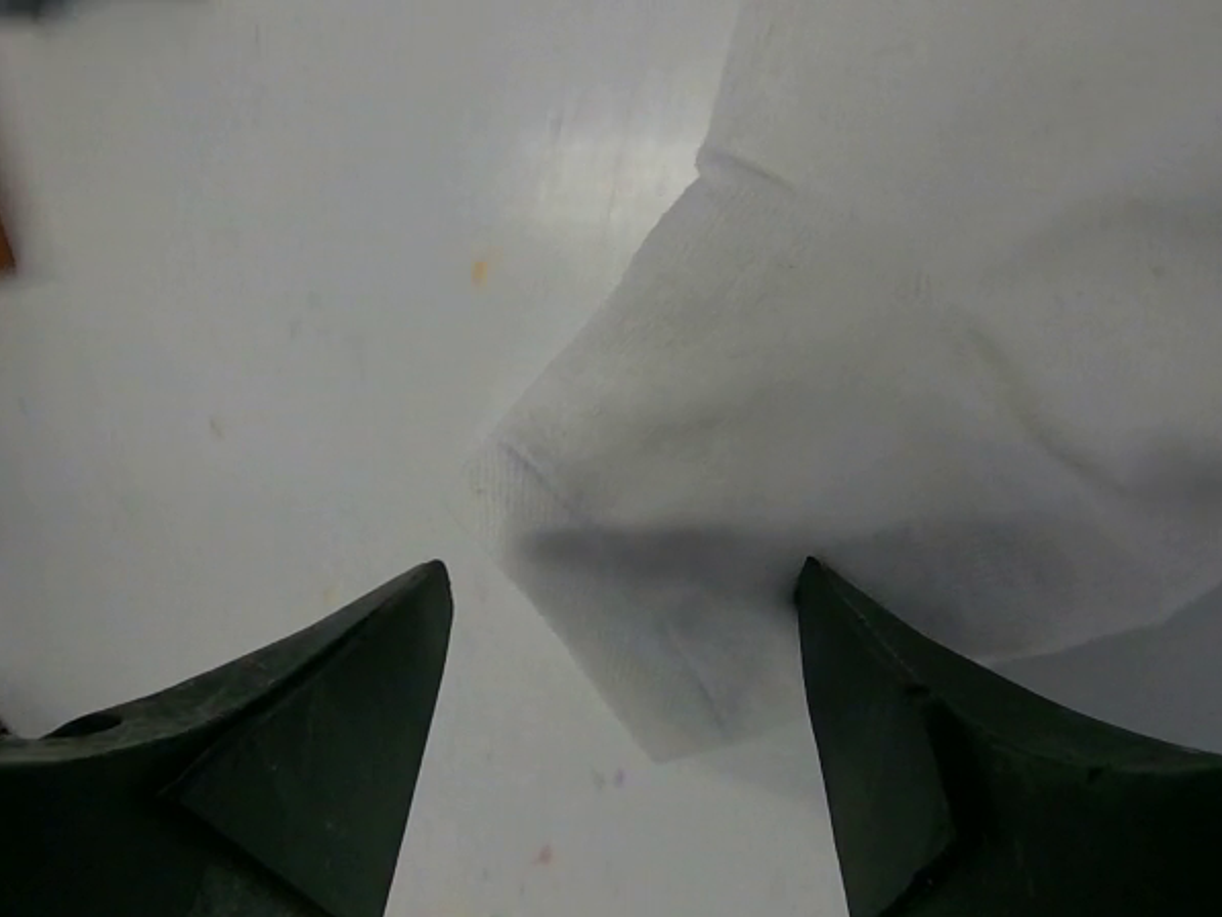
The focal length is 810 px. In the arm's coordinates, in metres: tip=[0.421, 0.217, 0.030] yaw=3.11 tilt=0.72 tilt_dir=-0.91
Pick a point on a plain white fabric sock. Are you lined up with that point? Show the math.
Plain white fabric sock: at (946, 338)
Where the gripper would land, going straight down: (671, 549)
Gap right in the image: about 0.049 m
Gap up in the image: about 0.047 m
Image right, in the arm's axes = (cos(yaw), sin(yaw)) = (cos(3.11), sin(3.11)) = (-1.000, 0.032)
Image up, in the arm's axes = (-sin(yaw), cos(yaw)) = (-0.032, -1.000)
Move = gap right * image right + gap up * image up = 0.049 * (-1.000, 0.032) + 0.047 * (-0.032, -1.000) = (-0.051, -0.045) m
Goal = tip + move = (0.421, 0.217) + (-0.051, -0.045) = (0.370, 0.172) m
Distance to move = sqrt((-0.051)^2 + (-0.045)^2) = 0.068 m
Lined up (within 0.02 m)? 0.068 >= 0.02, so no
